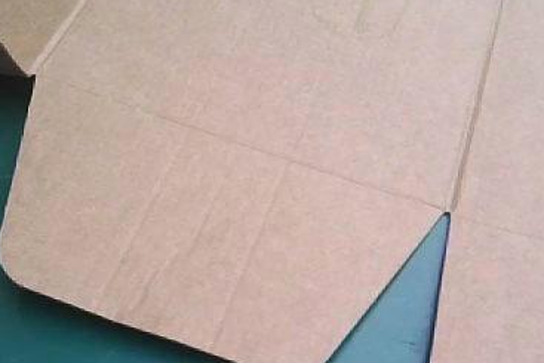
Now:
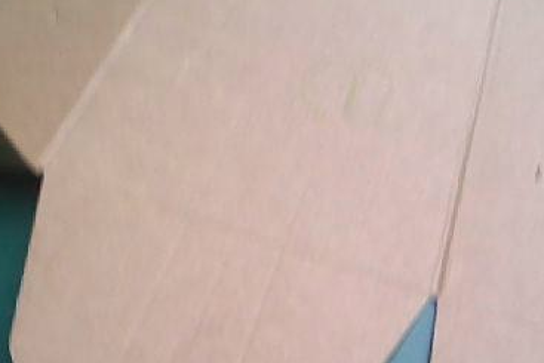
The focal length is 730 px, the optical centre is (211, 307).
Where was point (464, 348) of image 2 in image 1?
[478, 261]
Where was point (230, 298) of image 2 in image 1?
[232, 207]
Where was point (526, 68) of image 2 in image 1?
out of view
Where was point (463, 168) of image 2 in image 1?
[480, 84]
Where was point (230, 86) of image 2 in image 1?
out of view
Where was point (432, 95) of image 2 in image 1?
[449, 12]
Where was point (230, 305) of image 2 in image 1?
[232, 215]
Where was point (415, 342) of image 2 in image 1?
[427, 255]
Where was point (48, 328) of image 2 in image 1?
[40, 232]
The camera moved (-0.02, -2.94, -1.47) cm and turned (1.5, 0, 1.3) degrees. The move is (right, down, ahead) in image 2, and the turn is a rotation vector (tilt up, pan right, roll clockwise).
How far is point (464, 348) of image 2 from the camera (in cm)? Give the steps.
In image 1: (478, 261)
Lens distortion: small
Without the rotation = (478, 261) rotated by (-1.5, 0, -1.3) degrees = (477, 274)
Shift in y = 274 - 348 = -74 px
Pixels from centre = 274 - 307 = -33 px
Depth = (focal length * move down - pixels from centre * move ahead) / shift = (730 * (-2.94) - (-33) * (-1.47)) / (-74) = (-2146.2 - 48.51) / (-74) = -2194.71 / (-74) = 29.7 cm
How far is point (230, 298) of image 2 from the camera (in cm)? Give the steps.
In image 1: (232, 207)
Lens distortion: small
Without the rotation = (232, 207) rotated by (-1.5, 0, -1.3) degrees = (230, 226)
Shift in y = 226 - 298 = -72 px
Pixels from centre = 226 - 307 = -81 px
Depth = (focal length * move down - pixels from centre * move ahead) / shift = (730 * (-2.94) - (-81) * (-1.47)) / (-72) = (-2146.2 - 119.07) / (-72) = -2265.27 / (-72) = 31.5 cm
